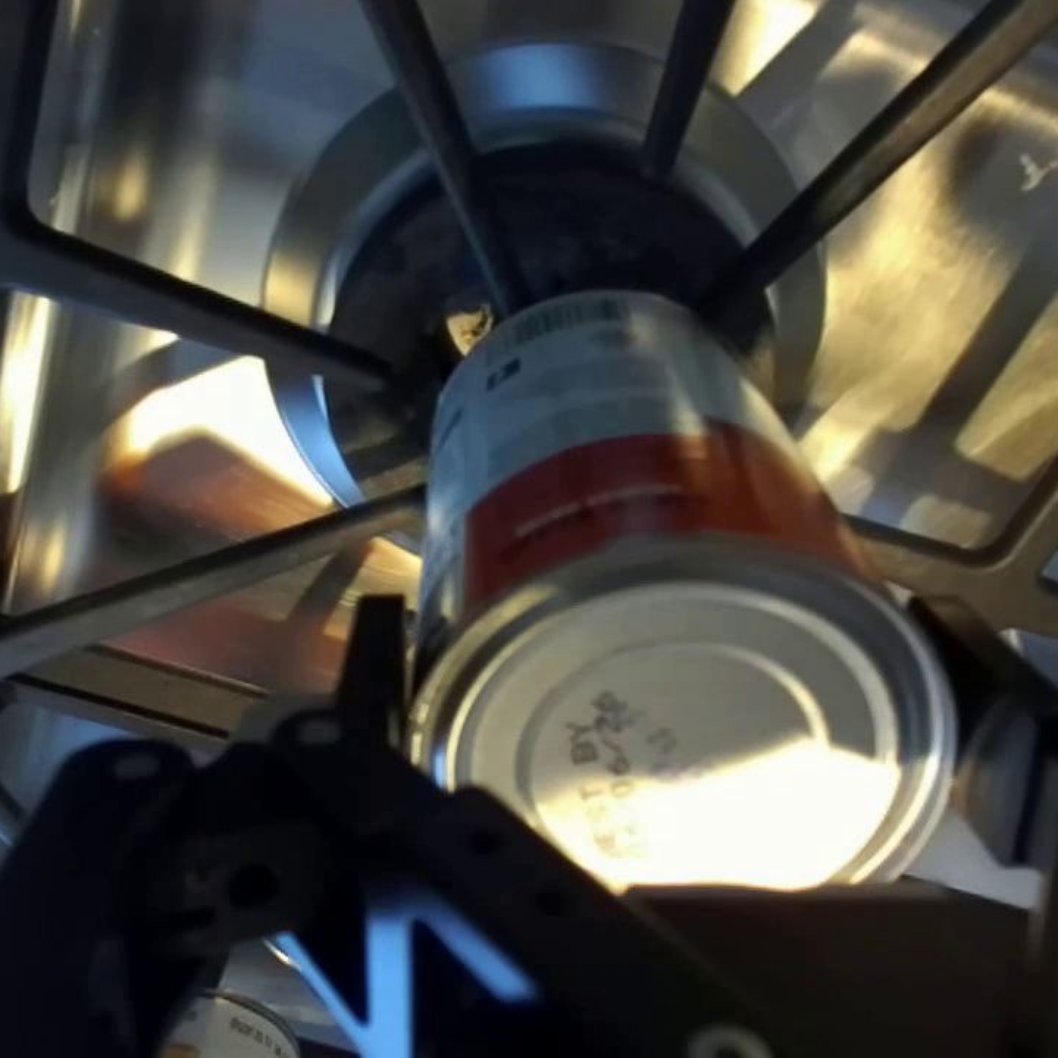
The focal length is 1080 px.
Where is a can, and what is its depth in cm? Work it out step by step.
Position in the image: (685, 692)
Edges: (424, 574), (906, 614)
Span in the image = √((906 - 424)² + (614 - 574)²) = 484 px
Physical span ≈ 6.4 cm
Distance = focal length · physical span / span in the image = 1080 · 6.4 / 484 = 14.3 cm
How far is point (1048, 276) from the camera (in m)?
0.297
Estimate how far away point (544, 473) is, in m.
0.153
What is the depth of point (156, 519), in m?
0.345
